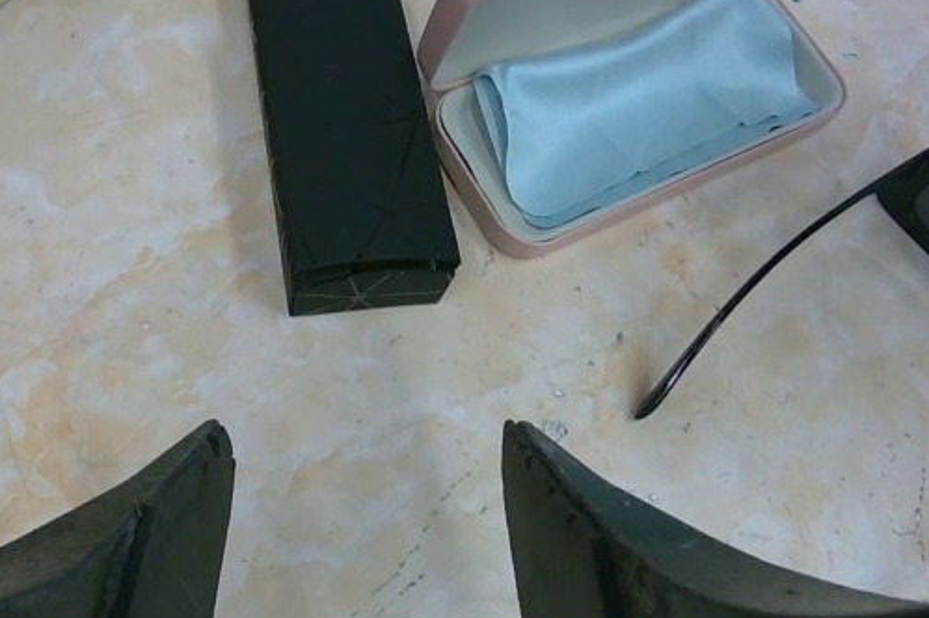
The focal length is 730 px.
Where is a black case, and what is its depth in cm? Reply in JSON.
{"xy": [367, 239], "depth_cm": 21.7}
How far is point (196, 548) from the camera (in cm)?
11.8
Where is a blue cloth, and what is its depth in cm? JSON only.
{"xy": [591, 123], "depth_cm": 27.9}
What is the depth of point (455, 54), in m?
0.239
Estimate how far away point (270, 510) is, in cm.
22.8
